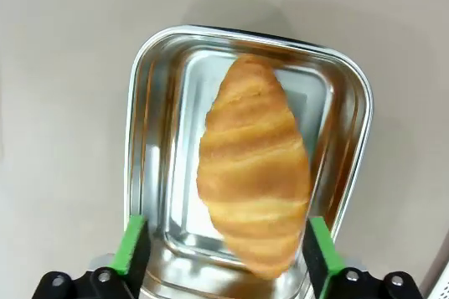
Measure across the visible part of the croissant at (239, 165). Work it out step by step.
True size ≈ 6.7 cm
Edges: (198, 163), (309, 170)
Apparent size = √((309 - 198)² + (170 - 163)²) = 111 px
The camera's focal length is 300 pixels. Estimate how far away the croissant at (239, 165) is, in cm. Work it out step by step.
Distance from the camera = focal length × true size / apparent size = 300 × 6.7 / 111 = 18.1 cm
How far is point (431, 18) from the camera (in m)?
0.167
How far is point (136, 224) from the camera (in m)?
0.125
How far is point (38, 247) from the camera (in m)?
0.287
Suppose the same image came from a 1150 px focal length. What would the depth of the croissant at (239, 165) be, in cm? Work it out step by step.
Distance from the camera = focal length × true size / apparent size = 1150 × 6.7 / 111 = 69.4 cm
